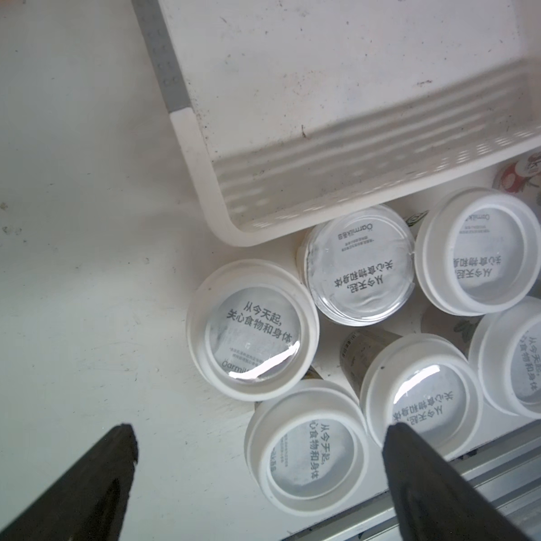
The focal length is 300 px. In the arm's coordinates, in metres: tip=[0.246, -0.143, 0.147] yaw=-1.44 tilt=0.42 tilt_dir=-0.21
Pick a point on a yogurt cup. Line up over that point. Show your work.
Yogurt cup: pixel (251, 314)
Where the gripper would land: (243, 357)
Gap right in the image: about 0.004 m
Gap up in the image: about 0.022 m
Image right, in the arm's axes = (cos(yaw), sin(yaw)) = (cos(-1.44), sin(-1.44)) = (0.130, -0.991)
Image up, in the arm's axes = (-sin(yaw), cos(yaw)) = (0.991, 0.130)
Move = gap right * image right + gap up * image up = 0.004 * (0.130, -0.991) + 0.022 * (0.991, 0.130) = (0.022, -0.001) m
New position = tip + move = (0.246, -0.143) + (0.022, -0.001) = (0.268, -0.144) m
Distance to move = sqrt(0.022^2 + (-0.001)^2) = 0.022 m
Lined up already (within 0.02 m)? 0.022 >= 0.02, so no
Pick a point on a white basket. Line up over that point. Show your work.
White basket: pixel (338, 104)
Where the gripper would land: (243, 357)
Gap right in the image: about 0.078 m
Gap up in the image: about 0.153 m
Image right, in the arm's axes = (cos(yaw), sin(yaw)) = (cos(-1.44), sin(-1.44)) = (0.130, -0.991)
Image up, in the arm's axes = (-sin(yaw), cos(yaw)) = (0.991, 0.130)
Move = gap right * image right + gap up * image up = 0.078 * (0.130, -0.991) + 0.153 * (0.991, 0.130) = (0.162, -0.057) m
New position = tip + move = (0.246, -0.143) + (0.162, -0.057) = (0.408, -0.200) m
Distance to move = sqrt(0.162^2 + (-0.057)^2) = 0.172 m
Lined up already (within 0.02 m)? 0.172 >= 0.02, so no
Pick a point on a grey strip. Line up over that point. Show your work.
Grey strip: pixel (170, 87)
Where the gripper would land: (243, 357)
Gap right in the image: about -0.032 m
Gap up in the image: about 0.121 m
Image right, in the arm's axes = (cos(yaw), sin(yaw)) = (cos(-1.44), sin(-1.44)) = (0.130, -0.991)
Image up, in the arm's axes = (-sin(yaw), cos(yaw)) = (0.991, 0.130)
Move = gap right * image right + gap up * image up = -0.032 * (0.130, -0.991) + 0.121 * (0.991, 0.130) = (0.116, 0.047) m
New position = tip + move = (0.246, -0.143) + (0.116, 0.047) = (0.362, -0.096) m
Distance to move = sqrt(0.116^2 + 0.047^2) = 0.125 m
Lined up already (within 0.02 m)? 0.125 >= 0.02, so no
